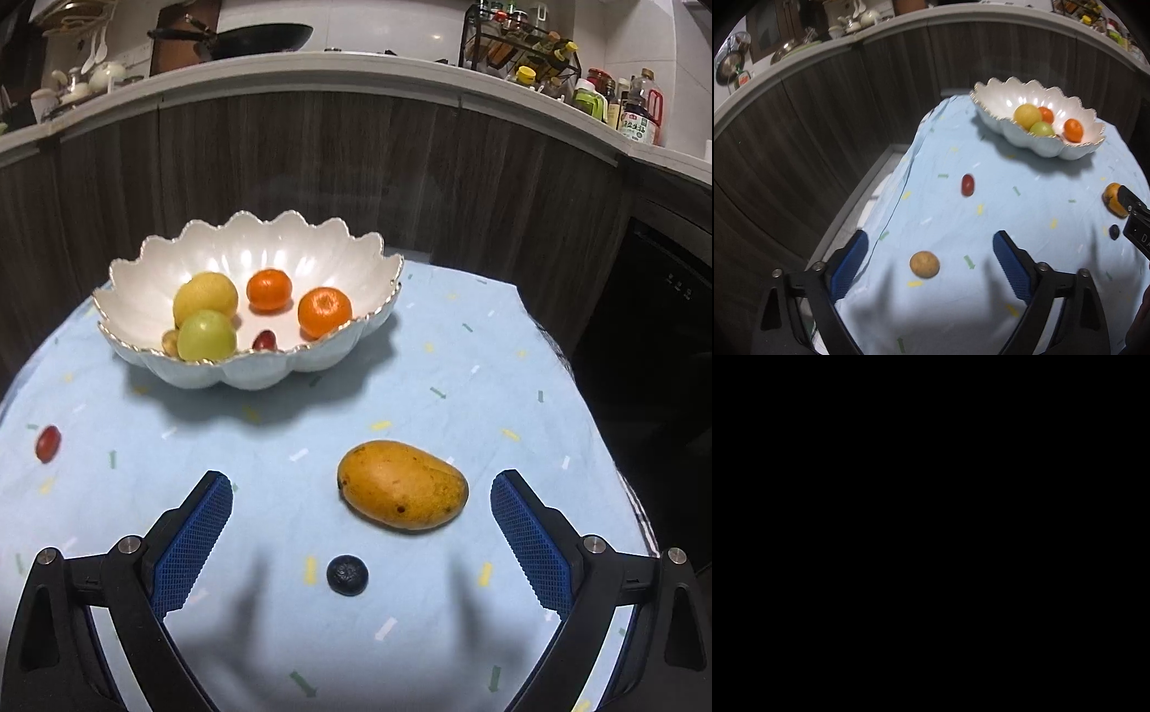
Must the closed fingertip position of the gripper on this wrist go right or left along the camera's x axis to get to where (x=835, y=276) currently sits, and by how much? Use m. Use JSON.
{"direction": "left", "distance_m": 0.044}

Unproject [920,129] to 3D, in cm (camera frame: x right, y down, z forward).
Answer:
(-1.9, -11.1, 32.0)

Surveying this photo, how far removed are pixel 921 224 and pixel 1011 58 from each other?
0.659 m

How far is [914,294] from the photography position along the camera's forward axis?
5.39 inches

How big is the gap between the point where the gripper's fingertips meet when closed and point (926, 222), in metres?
0.059

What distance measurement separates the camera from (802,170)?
1.705 feet

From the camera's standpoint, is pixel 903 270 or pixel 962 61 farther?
pixel 962 61

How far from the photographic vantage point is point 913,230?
18.4 cm

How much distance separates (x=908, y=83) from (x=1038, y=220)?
2.526 feet

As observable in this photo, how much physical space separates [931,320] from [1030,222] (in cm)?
14.9

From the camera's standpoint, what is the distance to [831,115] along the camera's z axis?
593mm

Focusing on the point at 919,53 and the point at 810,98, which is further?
the point at 919,53

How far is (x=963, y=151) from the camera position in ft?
0.855

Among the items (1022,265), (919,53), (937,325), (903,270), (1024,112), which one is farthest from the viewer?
(919,53)

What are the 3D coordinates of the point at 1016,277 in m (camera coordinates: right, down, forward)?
(0.044, 0.047, 0.068)

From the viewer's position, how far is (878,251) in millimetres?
171

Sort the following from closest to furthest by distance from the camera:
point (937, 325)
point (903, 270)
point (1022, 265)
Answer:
point (1022, 265), point (937, 325), point (903, 270)

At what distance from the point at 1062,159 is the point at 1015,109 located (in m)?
0.179

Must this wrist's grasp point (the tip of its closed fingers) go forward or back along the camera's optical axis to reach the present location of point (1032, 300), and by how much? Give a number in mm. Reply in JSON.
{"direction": "back", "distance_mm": 85}

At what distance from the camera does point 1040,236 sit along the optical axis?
152 millimetres

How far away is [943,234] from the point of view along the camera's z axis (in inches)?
6.92

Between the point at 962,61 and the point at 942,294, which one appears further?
the point at 962,61

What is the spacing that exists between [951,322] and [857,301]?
96 mm

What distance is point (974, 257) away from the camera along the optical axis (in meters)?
0.154

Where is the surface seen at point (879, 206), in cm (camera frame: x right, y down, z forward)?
(-6.7, 2.7, 21.5)

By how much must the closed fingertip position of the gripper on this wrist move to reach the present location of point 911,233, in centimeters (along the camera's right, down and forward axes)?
(-1.9, 1.9, 5.1)

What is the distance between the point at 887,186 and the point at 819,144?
0.546 meters
